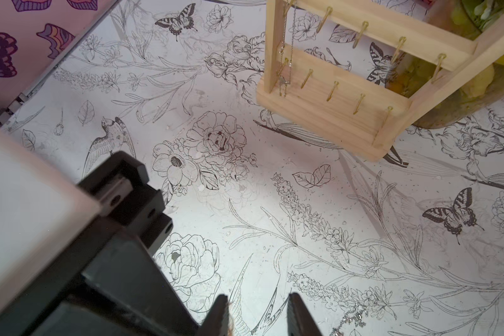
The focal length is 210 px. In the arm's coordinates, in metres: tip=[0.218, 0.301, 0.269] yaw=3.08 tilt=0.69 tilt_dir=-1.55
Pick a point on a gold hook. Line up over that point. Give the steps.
Gold hook: pixel (364, 24)
Where the gripper would land: (269, 257)
Offset right in the picture ≈ 0.103 m
Offset up in the picture ≈ 0.229 m
Picture right, in the arm's axes = (cos(yaw), sin(yaw)) = (cos(3.08), sin(3.08)) = (-0.998, 0.062)
Picture up, in the arm's axes = (-sin(yaw), cos(yaw)) = (-0.062, -0.998)
Move = offset right × picture right + offset up × picture up = 0.103 × (-0.998, 0.062) + 0.229 × (-0.062, -0.998) = (-0.117, -0.222) m
New position = tip + move = (0.218, 0.301) + (-0.117, -0.222) = (0.101, 0.079) m
Length of the move = √((-0.117)² + (-0.222)²) = 0.251 m
Already lined up (within 0.02 m)? 0.251 ≥ 0.02, so no
